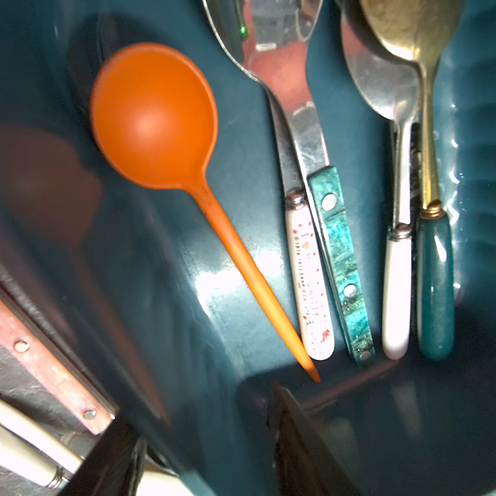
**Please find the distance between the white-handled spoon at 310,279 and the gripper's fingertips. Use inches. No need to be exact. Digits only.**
3

